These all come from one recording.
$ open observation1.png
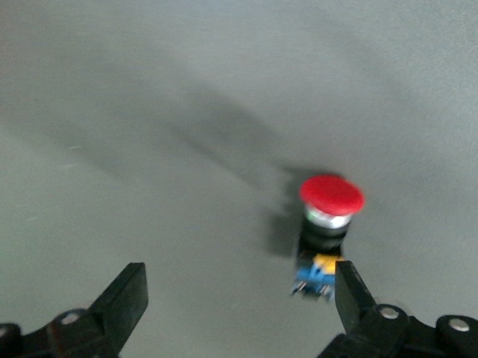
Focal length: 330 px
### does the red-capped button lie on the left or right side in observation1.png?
Right

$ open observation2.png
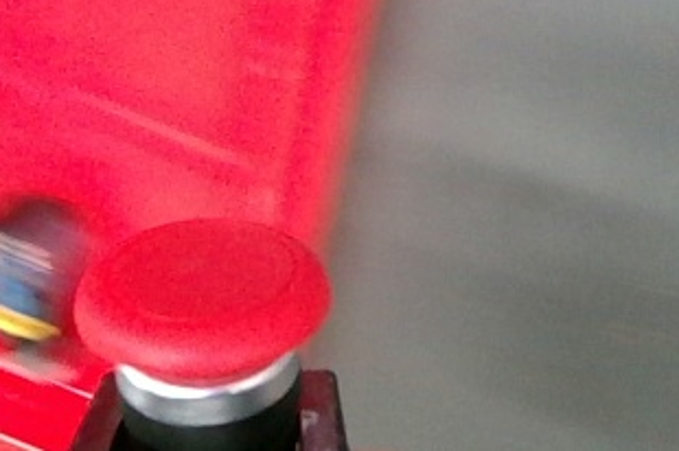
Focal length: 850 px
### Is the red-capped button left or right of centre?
Left

